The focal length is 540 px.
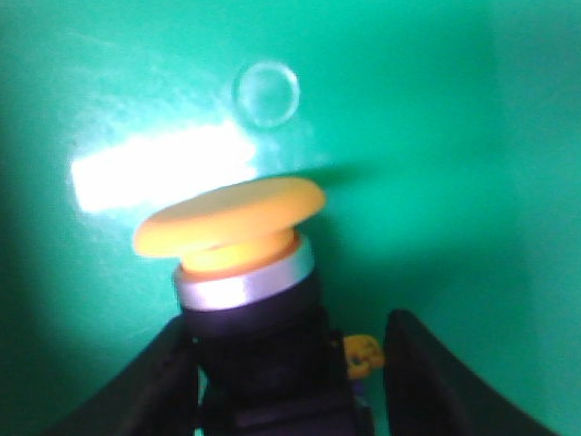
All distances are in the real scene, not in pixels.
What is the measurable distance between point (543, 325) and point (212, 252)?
0.288ft

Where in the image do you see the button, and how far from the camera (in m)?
[254,320], 0.099 m

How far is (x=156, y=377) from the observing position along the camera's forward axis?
0.088m

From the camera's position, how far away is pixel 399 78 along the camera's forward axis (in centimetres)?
12.8

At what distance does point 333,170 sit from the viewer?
13.1 centimetres

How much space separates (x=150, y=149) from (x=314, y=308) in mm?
55

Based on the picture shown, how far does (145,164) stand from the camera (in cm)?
12.8

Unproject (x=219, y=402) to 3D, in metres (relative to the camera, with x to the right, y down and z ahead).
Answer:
(-0.010, 0.027, 0.080)

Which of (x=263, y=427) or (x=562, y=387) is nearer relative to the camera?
(x=263, y=427)

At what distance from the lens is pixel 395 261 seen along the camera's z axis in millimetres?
135

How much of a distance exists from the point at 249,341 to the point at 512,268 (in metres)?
0.073

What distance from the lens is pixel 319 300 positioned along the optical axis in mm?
108

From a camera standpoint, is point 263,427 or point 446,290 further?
point 446,290

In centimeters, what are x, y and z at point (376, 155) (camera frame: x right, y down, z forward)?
(2.1, -1.5, 13.1)

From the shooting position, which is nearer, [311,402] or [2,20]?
[311,402]

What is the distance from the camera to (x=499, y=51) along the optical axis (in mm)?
127

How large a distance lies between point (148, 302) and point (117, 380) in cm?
4.6

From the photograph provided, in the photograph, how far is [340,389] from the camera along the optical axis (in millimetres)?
83
